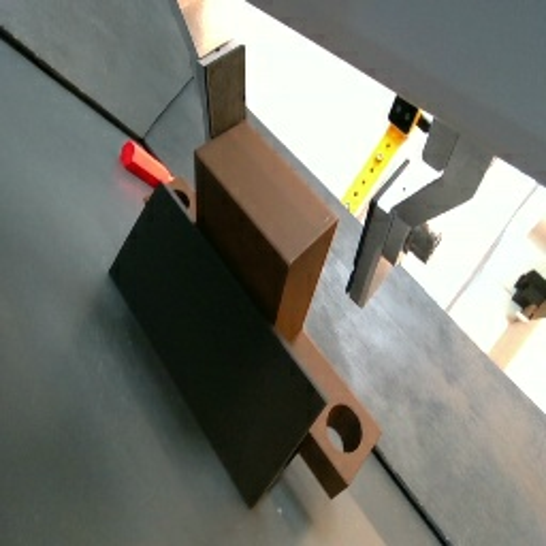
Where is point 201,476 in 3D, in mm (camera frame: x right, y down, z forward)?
(-26, 60, 132)

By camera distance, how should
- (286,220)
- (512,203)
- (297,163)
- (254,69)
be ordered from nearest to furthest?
(286,220) → (297,163) → (512,203) → (254,69)

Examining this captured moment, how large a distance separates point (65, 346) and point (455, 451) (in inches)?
14.73

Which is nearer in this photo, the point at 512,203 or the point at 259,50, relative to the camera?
the point at 512,203

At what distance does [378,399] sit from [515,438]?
0.16 m

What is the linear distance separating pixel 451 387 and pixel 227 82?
1.164 feet

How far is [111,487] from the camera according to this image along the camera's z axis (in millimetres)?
100

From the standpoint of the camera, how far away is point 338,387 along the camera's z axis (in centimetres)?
18.1

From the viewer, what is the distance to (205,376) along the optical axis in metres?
0.15

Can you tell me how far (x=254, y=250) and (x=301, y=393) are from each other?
0.05m

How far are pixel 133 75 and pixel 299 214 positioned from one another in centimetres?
43.2

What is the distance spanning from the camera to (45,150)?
0.23 metres

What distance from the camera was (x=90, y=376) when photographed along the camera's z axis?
12.3 centimetres

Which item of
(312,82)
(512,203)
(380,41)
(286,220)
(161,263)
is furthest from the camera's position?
(312,82)

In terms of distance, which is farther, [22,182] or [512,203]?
[512,203]

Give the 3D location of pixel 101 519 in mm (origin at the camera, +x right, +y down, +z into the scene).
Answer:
(-46, 51, 91)

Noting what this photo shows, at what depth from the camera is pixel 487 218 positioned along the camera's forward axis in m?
0.59

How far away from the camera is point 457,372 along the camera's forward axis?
395mm

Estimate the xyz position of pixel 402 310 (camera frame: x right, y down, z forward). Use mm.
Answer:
(173, 33, 425)

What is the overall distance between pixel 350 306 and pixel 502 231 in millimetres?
356

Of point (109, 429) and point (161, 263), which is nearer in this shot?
point (109, 429)

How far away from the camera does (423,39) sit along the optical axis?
0.272 feet

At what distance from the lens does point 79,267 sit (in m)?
0.17
